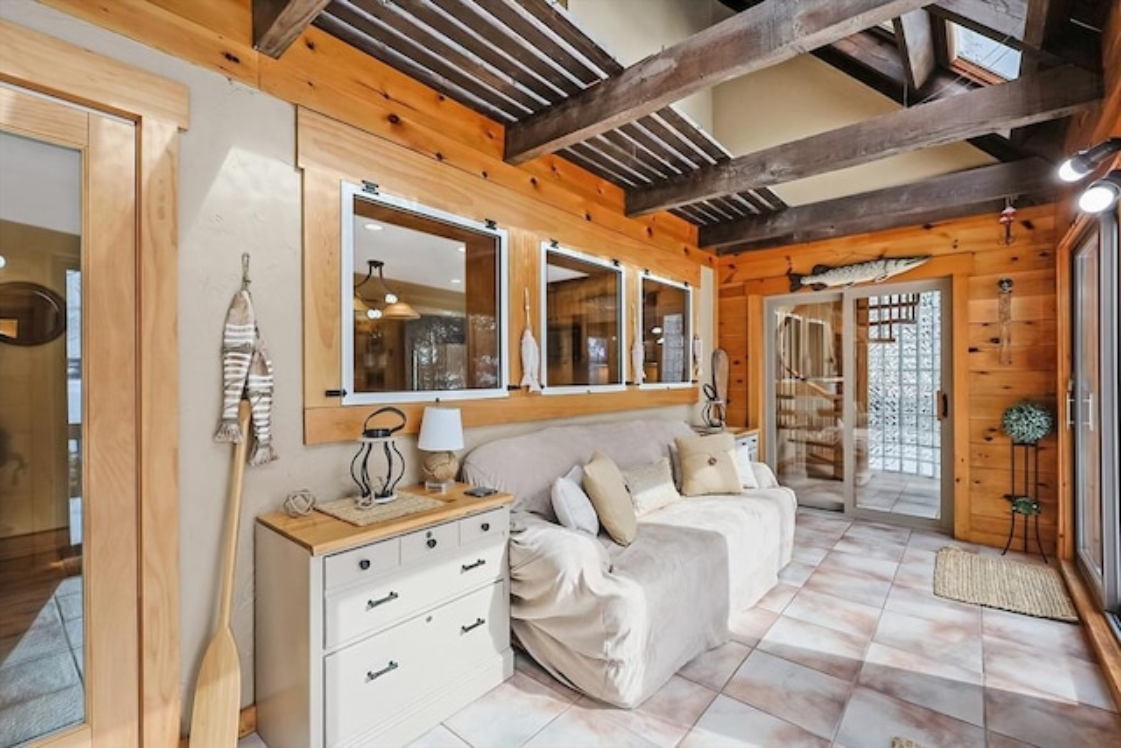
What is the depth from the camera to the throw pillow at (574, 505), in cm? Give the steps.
Opposite edges: (574, 465), (597, 536)
True size across the line of sight ≈ 37.7 cm
Size in the image = √((597 - 574)² + (536 - 465)²) = 75 px
Focal length ≈ 500 px
Distance = focal length · true size / size in the image = 500 · 37.7 / 75 = 251.3 cm
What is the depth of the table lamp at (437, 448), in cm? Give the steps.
Opposite edges: (446, 406), (433, 492)
True size across the line of sight ≈ 40.1 cm
Size in the image = √((446 - 433)² + (492 - 406)²) = 87 px
Distance = focal length · true size / size in the image = 500 · 40.1 / 87 = 230.5 cm
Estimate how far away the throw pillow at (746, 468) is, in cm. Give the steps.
Opposite edges: (738, 443), (750, 488)
True size across the line of sight ≈ 34.1 cm
Size in the image = √((750 - 738)² + (488 - 443)²) = 47 px
Distance = focal length · true size / size in the image = 500 · 34.1 / 47 = 362.8 cm
